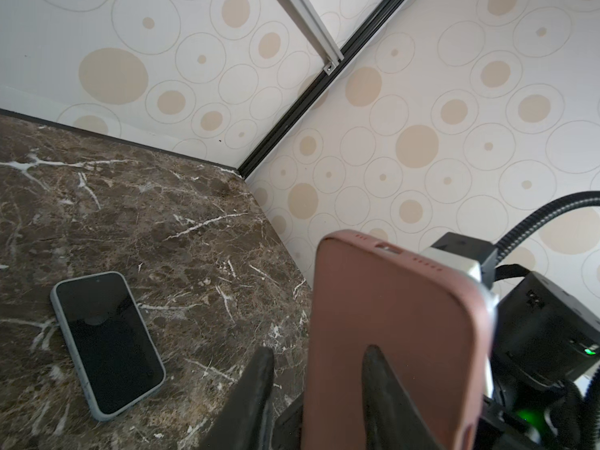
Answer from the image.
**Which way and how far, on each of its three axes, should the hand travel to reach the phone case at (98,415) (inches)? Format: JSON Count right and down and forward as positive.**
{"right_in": -8.3, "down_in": 7.7, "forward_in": 3.4}

